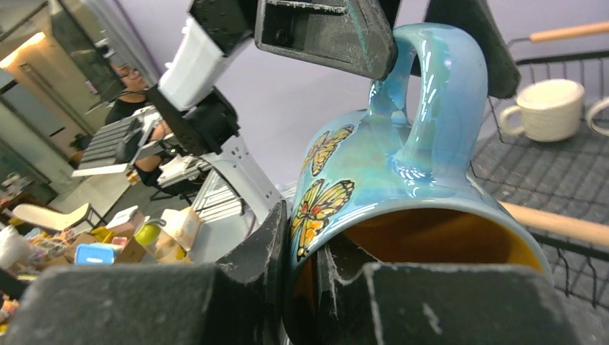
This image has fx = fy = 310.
Is it the cream cup at (549, 108) or point (447, 168) that's closer to the camera?
point (447, 168)
Compare point (444, 117) with point (536, 116): which one is closer to the camera?
point (444, 117)
Tell me the distance from the viewpoint to point (209, 255). No need to be exact.
0.90 meters
What's the depth to point (489, 188)? No need to be exact.
0.62 meters
How far back from the lens is point (80, 134)? No need to be exact.
4.62 meters
What's the straight distance from the cream cup at (549, 108) over to point (209, 255)? No need to be exact.
0.87 meters
